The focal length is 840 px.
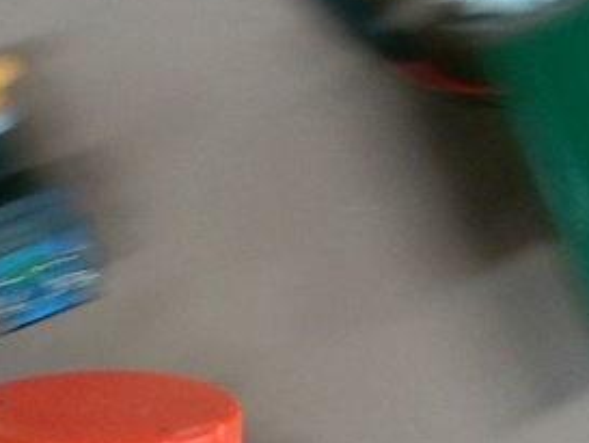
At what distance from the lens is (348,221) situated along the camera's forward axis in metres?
0.300

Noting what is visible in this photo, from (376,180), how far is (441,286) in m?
0.050

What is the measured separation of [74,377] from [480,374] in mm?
220

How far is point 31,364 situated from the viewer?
11.30 inches

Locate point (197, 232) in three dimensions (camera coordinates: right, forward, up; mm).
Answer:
(-34, 287, -4)

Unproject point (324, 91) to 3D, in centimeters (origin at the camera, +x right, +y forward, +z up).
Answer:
(0.9, 28.2, 4.2)

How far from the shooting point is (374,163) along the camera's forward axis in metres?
0.295

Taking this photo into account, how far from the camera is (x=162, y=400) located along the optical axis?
0.438 feet

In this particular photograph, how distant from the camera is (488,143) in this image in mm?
304

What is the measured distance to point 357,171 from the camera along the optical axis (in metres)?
0.294

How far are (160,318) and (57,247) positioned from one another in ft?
0.195

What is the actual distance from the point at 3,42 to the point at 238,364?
0.139 meters

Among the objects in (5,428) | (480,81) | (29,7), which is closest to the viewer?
(5,428)

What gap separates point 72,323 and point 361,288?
10.5 centimetres

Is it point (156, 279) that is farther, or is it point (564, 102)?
point (156, 279)

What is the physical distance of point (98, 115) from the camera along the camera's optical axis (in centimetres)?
26.6

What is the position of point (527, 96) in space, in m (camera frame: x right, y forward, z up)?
(0.058, 0.229, 0.032)

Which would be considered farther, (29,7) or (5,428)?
(29,7)

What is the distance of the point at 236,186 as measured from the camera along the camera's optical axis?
285 mm

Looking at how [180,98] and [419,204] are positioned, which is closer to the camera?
[180,98]

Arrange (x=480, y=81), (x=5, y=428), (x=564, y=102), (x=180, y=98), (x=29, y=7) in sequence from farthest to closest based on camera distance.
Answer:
(x=480, y=81) → (x=180, y=98) → (x=29, y=7) → (x=564, y=102) → (x=5, y=428)

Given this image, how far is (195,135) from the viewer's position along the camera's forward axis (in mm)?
276

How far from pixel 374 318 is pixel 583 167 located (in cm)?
10.3
